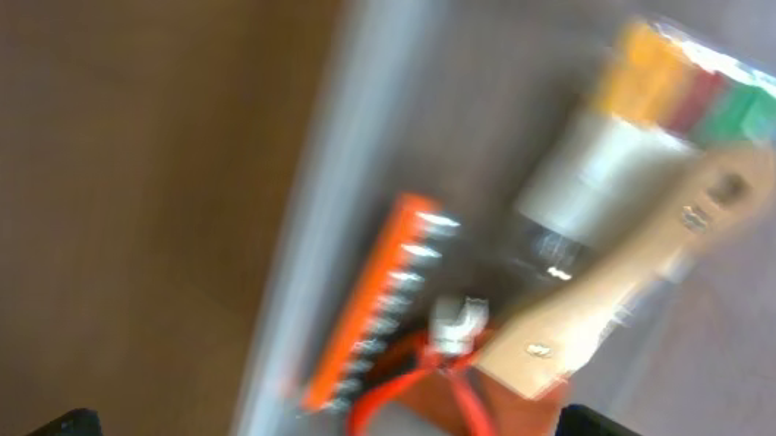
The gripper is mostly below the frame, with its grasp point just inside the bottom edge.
**In order to align with the pliers, should the arm translate left or right?**
right

**Suppose you drive the end effector forward by 200 mm. Would you still come up short of the pliers? Reply YES or NO.**
NO

